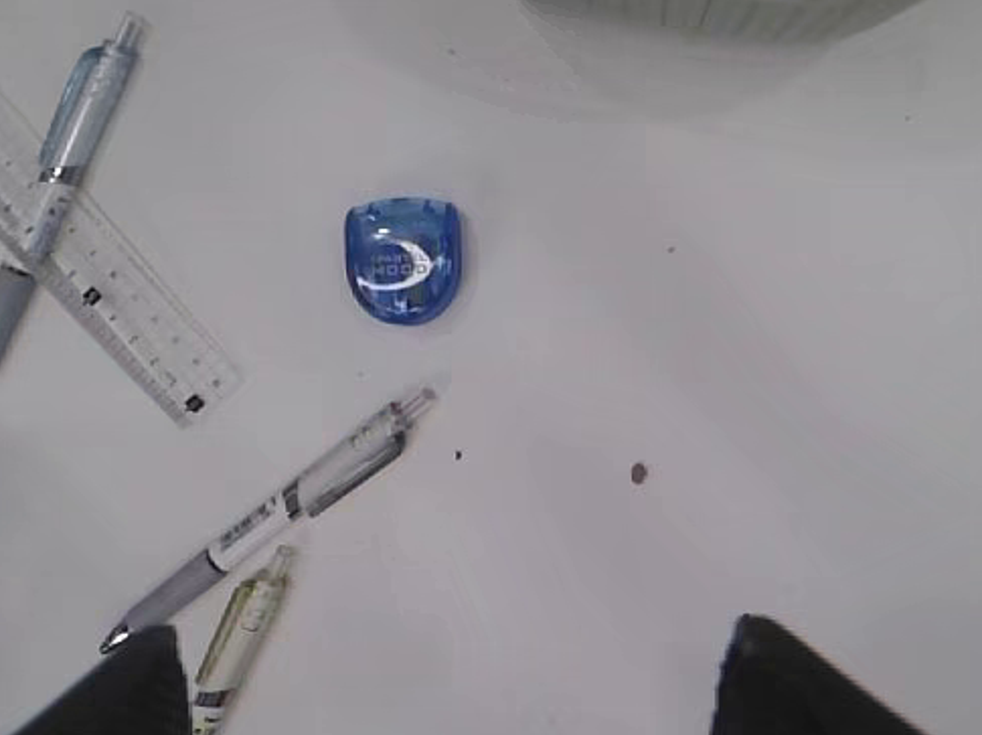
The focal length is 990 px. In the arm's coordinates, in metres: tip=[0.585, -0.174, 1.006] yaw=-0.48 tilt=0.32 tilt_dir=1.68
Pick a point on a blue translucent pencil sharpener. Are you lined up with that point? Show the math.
Blue translucent pencil sharpener: pixel (399, 241)
Going straight down, the gripper lands at: (549, 416)
Error right in the picture ≈ -0.047 m
Error up in the picture ≈ 0.056 m
Picture right, in the arm's axes = (cos(yaw), sin(yaw)) = (cos(-0.48), sin(-0.48)) = (0.887, -0.462)
Picture up, in the arm's axes = (-sin(yaw), cos(yaw)) = (0.462, 0.887)
Move = error right * picture right + error up * picture up = -0.047 * (0.887, -0.462) + 0.056 * (0.462, 0.887) = (-0.016, 0.071) m
Target = tip + move = (0.585, -0.174) + (-0.016, 0.071) = (0.569, -0.103) m
Length of the move = sqrt((-0.016)^2 + 0.071^2) = 0.073 m
Lined up (within 0.02 m)? 0.073 >= 0.02, so no
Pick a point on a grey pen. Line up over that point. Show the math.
Grey pen: pixel (377, 440)
Going straight down, the gripper lands at: (549, 416)
Error right in the picture ≈ -0.057 m
Error up in the picture ≈ -0.008 m
Picture right, in the arm's axes = (cos(yaw), sin(yaw)) = (cos(-0.48), sin(-0.48)) = (0.887, -0.462)
Picture up, in the arm's axes = (-sin(yaw), cos(yaw)) = (0.462, 0.887)
Move = error right * picture right + error up * picture up = -0.057 * (0.887, -0.462) + (-0.008) * (0.462, 0.887) = (-0.054, 0.019) m
Target = tip + move = (0.585, -0.174) + (-0.054, 0.019) = (0.531, -0.155) m
Length of the move = sqrt((-0.054)^2 + 0.019^2) = 0.057 m
Already lined up (within 0.02 m)? 0.057 >= 0.02, so no
